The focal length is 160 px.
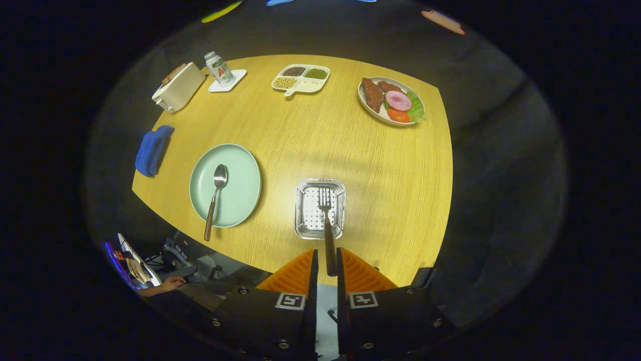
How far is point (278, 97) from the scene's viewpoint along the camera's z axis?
38.5 cm

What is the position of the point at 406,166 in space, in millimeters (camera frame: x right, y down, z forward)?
(192, -54, 349)

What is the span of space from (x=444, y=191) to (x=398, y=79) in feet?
1.482

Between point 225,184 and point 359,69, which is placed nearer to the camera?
point 225,184

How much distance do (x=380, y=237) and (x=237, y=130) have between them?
45.9 centimetres

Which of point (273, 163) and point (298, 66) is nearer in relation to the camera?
point (273, 163)

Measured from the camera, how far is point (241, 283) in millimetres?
576

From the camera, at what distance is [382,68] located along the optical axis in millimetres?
420

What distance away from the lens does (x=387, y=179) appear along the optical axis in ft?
1.127

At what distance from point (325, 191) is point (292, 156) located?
4.70 inches

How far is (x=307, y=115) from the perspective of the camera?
372mm

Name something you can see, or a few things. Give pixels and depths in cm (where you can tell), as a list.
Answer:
- fork [326,220]
- wire cutlery holder [304,226]
- green plate [246,185]: 33.3 cm

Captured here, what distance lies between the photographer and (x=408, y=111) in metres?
0.357

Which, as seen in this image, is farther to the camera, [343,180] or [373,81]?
[373,81]

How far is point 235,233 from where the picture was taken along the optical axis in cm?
32.0

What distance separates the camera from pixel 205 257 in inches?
38.73

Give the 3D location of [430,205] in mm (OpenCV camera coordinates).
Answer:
(252, 51, 332)

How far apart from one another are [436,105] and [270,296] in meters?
0.647
